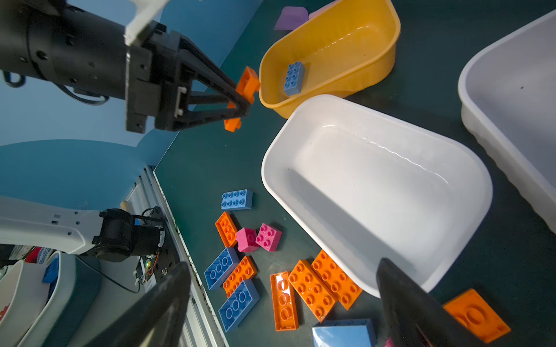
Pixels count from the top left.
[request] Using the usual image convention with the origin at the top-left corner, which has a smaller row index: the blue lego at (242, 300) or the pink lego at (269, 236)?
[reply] the pink lego
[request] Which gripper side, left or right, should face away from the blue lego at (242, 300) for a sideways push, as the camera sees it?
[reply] right
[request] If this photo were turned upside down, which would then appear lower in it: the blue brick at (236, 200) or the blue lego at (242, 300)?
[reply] the blue brick
